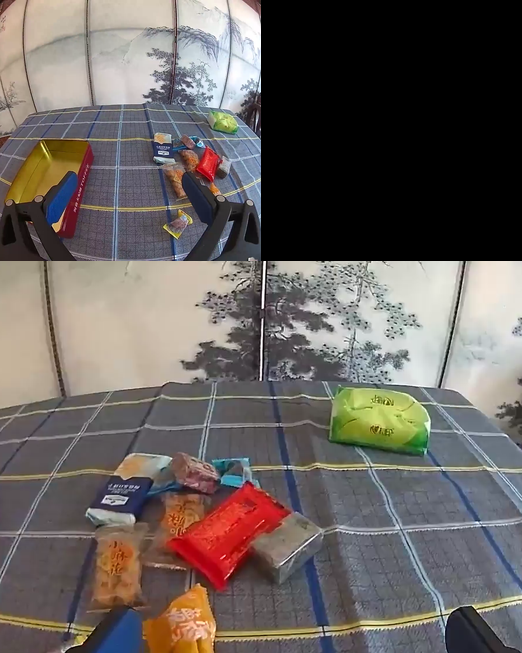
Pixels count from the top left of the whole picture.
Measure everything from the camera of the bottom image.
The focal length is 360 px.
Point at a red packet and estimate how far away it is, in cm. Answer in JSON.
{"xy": [233, 530], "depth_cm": 32.7}
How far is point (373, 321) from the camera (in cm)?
75.7
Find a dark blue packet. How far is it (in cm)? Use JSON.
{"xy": [124, 493], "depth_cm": 36.2}
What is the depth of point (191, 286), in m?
0.641
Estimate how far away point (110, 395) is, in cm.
61.7
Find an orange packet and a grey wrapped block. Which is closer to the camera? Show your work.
Orange packet: at (179, 641), depth ≈ 21.9 cm
Grey wrapped block: at (291, 549), depth ≈ 30.9 cm
Compare the depths: 21.9 < 30.9
Answer: orange packet
